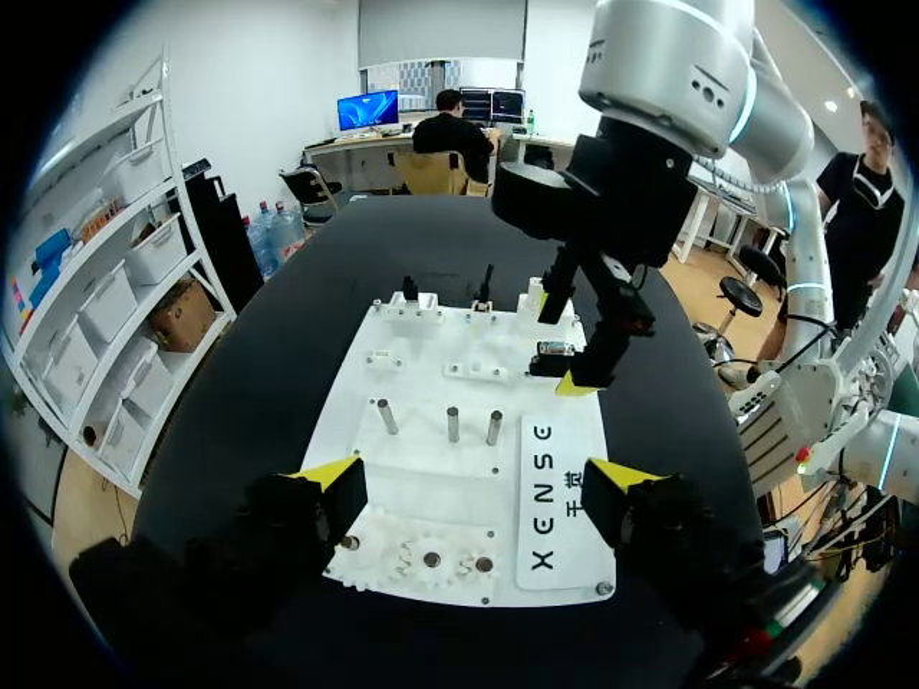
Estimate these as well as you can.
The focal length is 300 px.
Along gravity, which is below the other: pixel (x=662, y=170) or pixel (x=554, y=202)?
Of pixel (x=662, y=170) and pixel (x=554, y=202), pixel (x=554, y=202) is lower.
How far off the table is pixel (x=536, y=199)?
Relative to the table, the height of pixel (x=536, y=199) is 18.3cm.
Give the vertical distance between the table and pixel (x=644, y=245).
Pixel (x=644, y=245) is 16.7cm above the table.
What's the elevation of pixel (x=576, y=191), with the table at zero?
Measured up from the table, pixel (x=576, y=191) is at 18.9cm.
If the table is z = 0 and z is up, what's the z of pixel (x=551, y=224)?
Measured up from the table, pixel (x=551, y=224) is at 17.0cm.
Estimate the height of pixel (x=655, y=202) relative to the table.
Measured up from the table, pixel (x=655, y=202) is at 19.4cm.
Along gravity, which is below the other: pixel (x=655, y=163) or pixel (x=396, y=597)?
Of pixel (x=655, y=163) and pixel (x=396, y=597), pixel (x=396, y=597) is lower.
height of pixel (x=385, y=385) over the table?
Measured up from the table, pixel (x=385, y=385) is at 0.0cm.
